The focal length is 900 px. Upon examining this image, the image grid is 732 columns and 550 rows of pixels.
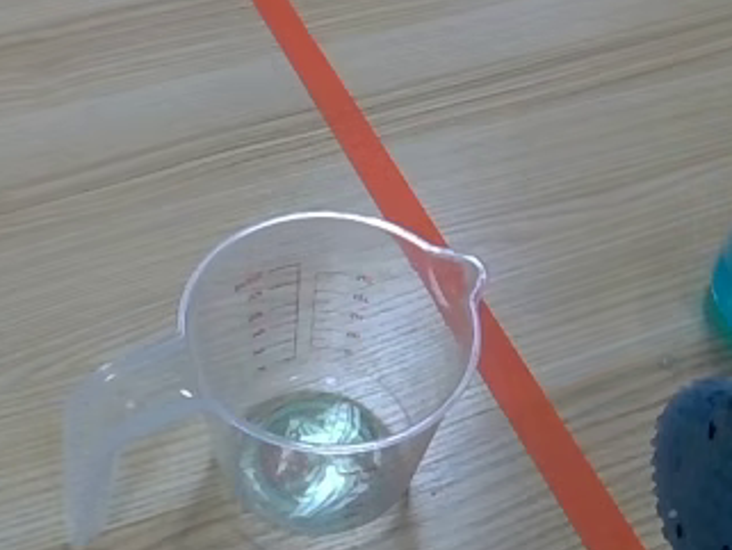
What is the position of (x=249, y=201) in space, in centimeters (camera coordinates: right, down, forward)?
(-5.6, -3.5, 43.3)

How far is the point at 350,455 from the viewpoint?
10.23 inches

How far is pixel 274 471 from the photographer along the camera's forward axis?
285 mm

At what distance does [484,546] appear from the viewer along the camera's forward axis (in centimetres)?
32.9

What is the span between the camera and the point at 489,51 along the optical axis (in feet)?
1.719

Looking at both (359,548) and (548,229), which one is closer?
(359,548)

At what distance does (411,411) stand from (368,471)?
3.22 inches

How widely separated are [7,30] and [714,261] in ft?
1.291

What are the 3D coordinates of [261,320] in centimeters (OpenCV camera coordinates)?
(-3.9, 1.7, 33.4)

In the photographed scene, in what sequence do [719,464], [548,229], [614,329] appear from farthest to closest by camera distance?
[548,229] → [614,329] → [719,464]

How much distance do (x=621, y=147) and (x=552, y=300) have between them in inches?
4.40

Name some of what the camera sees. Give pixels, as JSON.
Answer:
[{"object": "little clear liquid", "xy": [306, 459]}]

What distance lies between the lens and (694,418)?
107mm

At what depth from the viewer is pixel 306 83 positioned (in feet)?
1.621

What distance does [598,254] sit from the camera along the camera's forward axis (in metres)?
0.429

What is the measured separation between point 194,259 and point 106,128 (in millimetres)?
103

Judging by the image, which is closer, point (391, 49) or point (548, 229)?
point (548, 229)

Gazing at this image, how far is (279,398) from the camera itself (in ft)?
1.185
